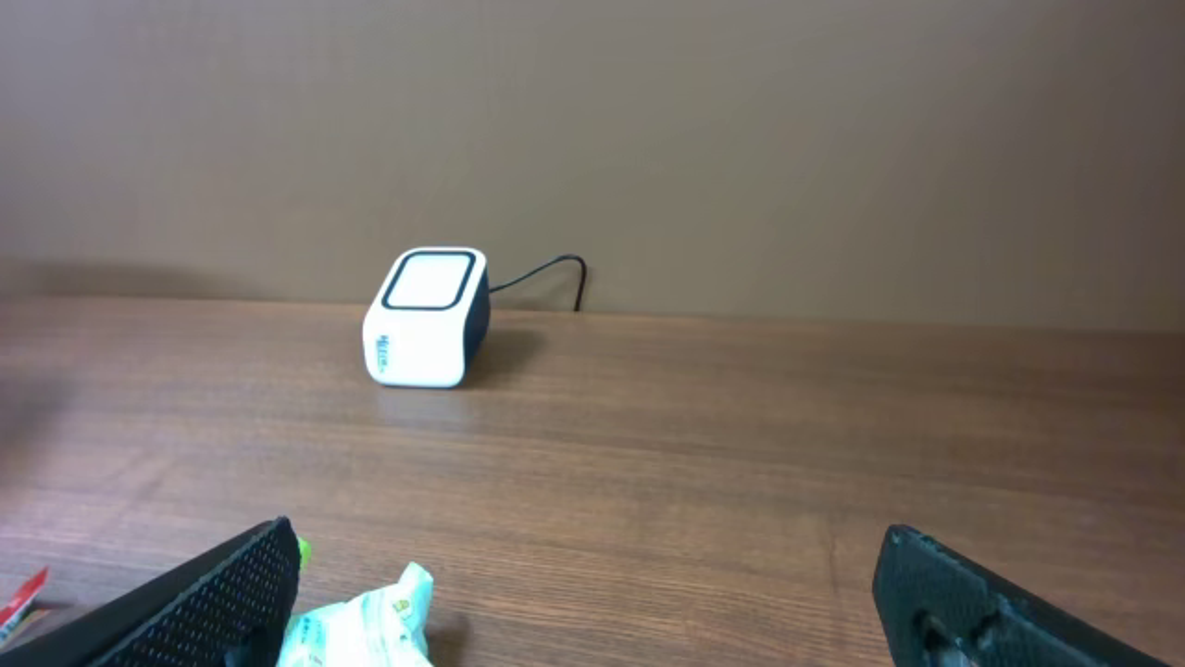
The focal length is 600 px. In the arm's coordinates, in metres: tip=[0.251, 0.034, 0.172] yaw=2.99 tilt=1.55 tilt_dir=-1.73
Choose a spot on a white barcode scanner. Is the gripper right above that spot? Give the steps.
White barcode scanner: pixel (426, 323)
Spot straight below the gripper: below the picture
Offset right in the picture ≈ -0.136 m
Offset up in the picture ≈ 0.377 m
Picture right, in the arm's axes = (cos(yaw), sin(yaw)) = (cos(2.99), sin(2.99)) = (-0.989, 0.151)
Picture up, in the arm's axes = (-sin(yaw), cos(yaw)) = (-0.151, -0.989)
Move = offset right × picture right + offset up × picture up = -0.136 × (-0.989, 0.151) + 0.377 × (-0.151, -0.989) = (0.078, -0.393) m
Target = tip + move = (0.251, 0.034) + (0.078, -0.393) = (0.329, -0.359) m
Length of the move = √(0.078² + (-0.393)²) = 0.401 m
Lined up (within 0.02 m)? 0.401 ≥ 0.02, so no
